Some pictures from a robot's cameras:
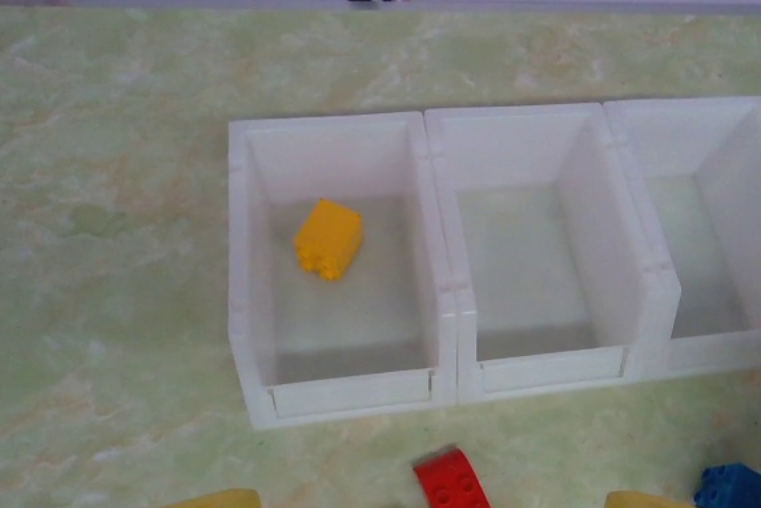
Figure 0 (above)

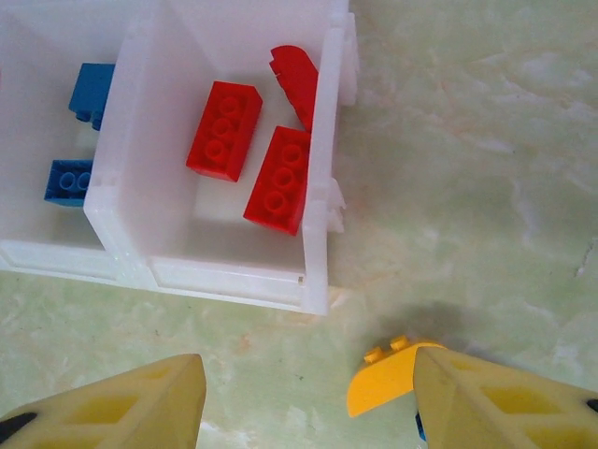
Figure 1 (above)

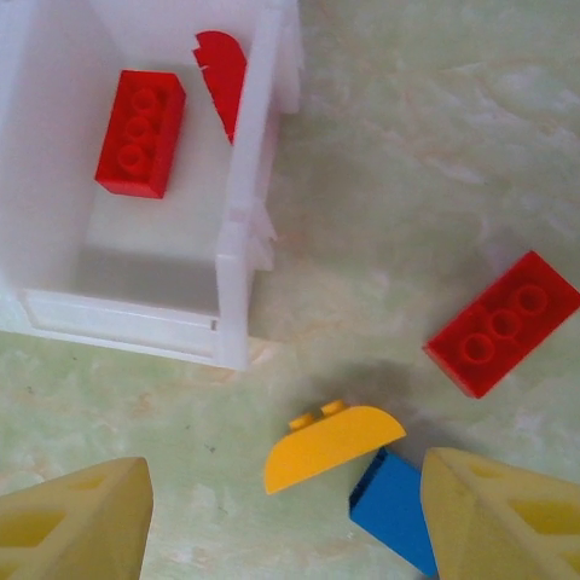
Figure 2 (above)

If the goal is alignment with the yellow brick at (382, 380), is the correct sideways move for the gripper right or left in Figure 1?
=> Right
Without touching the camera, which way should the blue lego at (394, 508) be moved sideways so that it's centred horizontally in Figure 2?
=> Left
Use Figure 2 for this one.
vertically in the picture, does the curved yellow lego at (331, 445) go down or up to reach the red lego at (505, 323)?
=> Up
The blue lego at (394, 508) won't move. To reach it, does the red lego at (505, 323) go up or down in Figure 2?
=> Down
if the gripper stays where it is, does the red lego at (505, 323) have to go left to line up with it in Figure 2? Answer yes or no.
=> Yes
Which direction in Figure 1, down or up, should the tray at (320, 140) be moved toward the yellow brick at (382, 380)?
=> Down
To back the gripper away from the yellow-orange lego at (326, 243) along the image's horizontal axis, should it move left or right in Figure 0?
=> Right
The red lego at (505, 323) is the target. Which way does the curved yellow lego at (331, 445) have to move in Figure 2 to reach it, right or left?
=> Right
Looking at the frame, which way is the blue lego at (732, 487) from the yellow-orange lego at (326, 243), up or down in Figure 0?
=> Down
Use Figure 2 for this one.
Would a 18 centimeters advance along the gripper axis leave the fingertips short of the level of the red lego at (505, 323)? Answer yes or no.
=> No
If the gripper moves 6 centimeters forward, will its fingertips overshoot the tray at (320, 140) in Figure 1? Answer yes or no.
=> No
